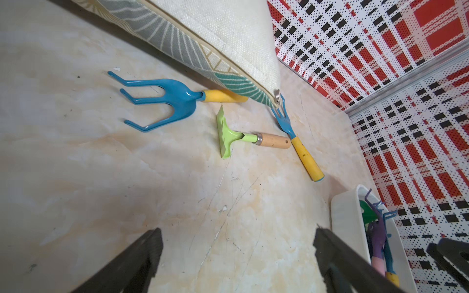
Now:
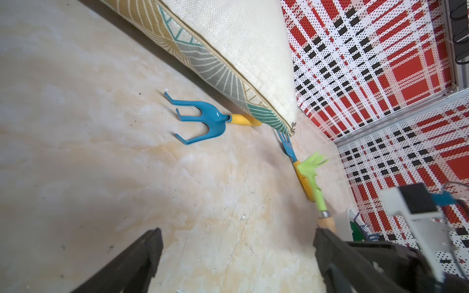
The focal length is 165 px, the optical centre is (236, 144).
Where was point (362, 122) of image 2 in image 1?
[377, 85]
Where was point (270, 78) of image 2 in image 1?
[235, 34]
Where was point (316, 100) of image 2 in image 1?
[320, 66]
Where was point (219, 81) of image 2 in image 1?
[172, 47]
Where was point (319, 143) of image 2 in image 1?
[327, 115]
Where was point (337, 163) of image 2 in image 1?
[350, 135]
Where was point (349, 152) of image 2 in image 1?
[364, 121]
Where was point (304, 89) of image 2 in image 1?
[305, 54]
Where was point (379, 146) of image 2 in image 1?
[398, 110]
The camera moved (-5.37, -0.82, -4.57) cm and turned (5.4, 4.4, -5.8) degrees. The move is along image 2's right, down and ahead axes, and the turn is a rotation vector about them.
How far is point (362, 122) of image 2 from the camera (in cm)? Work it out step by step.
In image 1: (377, 85)
Lens distortion: small
Corrected for the turn = (377, 85) rotated by (-5.4, -4.4, 5.8) degrees = (357, 117)
Disparity in x = 357 - 362 = -5 px, too small to triangulate
Estimated depth ≈ 79.4 cm
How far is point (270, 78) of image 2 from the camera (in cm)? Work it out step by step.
In image 1: (235, 34)
Lens distortion: small, but non-square pixels can throw off triangulation
Estimated depth ≈ 23.7 cm
